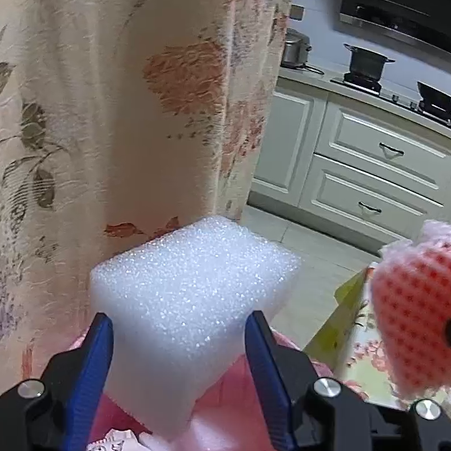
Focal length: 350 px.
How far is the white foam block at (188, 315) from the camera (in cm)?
13.1
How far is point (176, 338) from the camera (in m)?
0.110
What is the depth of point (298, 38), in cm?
157.3
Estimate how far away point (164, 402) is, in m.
0.120
